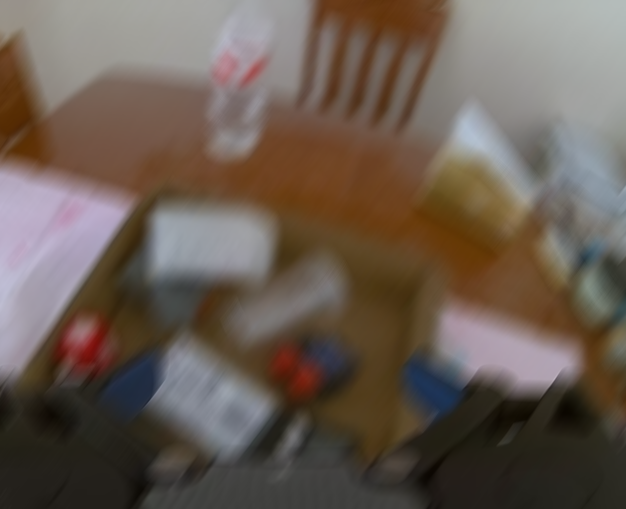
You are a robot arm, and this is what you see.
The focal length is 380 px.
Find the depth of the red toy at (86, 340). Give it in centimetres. 21.2cm.
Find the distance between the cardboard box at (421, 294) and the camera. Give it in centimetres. 31.2cm.
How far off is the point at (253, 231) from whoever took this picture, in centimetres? 25.7cm.
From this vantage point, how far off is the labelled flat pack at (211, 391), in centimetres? 23.2cm.
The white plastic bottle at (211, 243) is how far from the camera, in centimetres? 24.1cm.
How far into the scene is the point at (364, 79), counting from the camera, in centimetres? 105.6cm.
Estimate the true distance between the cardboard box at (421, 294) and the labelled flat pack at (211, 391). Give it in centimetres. 18.7cm.
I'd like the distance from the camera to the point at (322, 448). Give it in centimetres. 23.8cm.
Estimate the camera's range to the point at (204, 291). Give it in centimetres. 26.9cm.
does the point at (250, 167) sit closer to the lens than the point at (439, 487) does No.
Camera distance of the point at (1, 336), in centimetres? 25.0cm.
